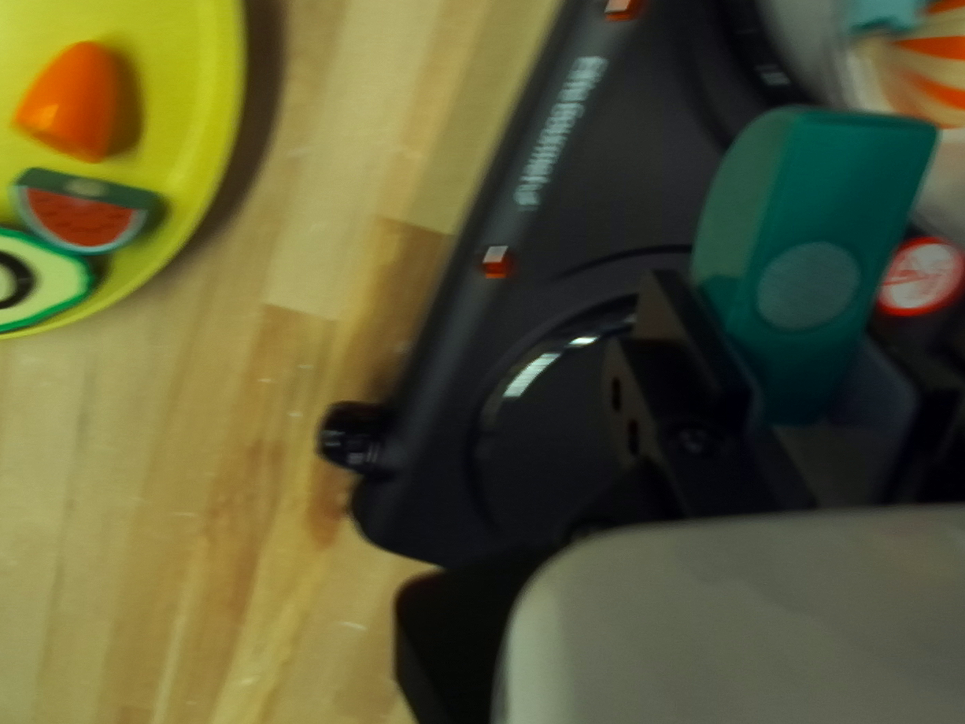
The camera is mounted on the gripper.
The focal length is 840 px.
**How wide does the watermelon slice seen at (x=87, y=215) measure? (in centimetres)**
3.0cm

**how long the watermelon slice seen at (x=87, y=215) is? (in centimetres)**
5.1cm

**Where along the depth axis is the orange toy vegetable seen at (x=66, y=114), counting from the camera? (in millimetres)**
311mm

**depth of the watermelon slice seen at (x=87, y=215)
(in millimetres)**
333mm

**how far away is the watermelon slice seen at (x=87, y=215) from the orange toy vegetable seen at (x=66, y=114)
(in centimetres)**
4.0cm

